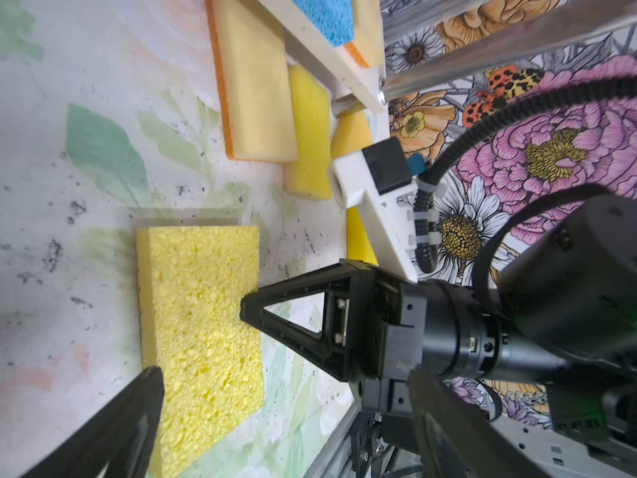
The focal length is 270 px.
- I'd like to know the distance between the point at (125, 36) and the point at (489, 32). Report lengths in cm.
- 78.1 centimeters
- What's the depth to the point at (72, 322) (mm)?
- 108 millimeters
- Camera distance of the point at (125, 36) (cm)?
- 13.0 centimeters
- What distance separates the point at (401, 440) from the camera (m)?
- 0.420 meters
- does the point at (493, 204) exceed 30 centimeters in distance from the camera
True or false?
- true
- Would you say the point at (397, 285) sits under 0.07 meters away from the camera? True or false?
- false
